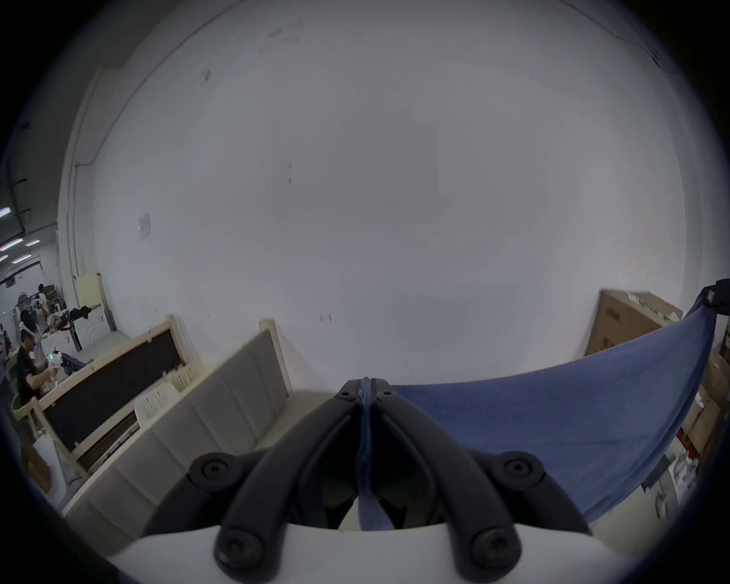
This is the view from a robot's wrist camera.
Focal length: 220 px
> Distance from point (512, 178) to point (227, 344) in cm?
149.8 centimetres.
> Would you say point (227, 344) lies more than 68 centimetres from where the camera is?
Yes.
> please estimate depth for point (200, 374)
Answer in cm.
117.5 centimetres.
